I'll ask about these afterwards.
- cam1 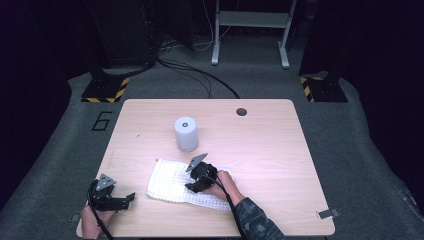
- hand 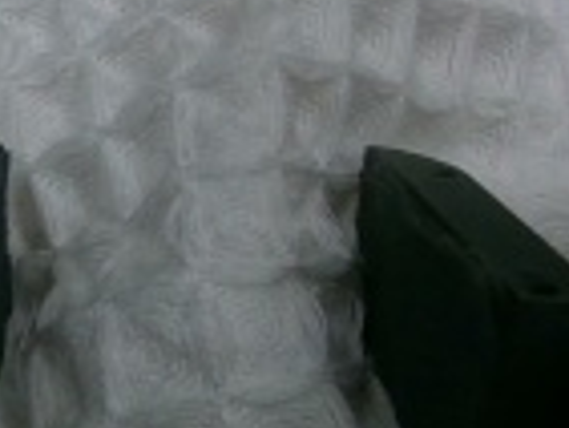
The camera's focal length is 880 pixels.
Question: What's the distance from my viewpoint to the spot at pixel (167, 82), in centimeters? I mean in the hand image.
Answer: 11.6

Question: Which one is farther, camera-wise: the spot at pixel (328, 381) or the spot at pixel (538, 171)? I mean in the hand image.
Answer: spot at pixel (538, 171)

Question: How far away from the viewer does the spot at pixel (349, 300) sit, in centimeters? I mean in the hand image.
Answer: 9.7

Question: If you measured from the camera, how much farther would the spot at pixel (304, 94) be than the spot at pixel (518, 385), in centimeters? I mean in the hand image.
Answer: 4.5

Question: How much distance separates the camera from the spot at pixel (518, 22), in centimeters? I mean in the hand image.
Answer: 13.3

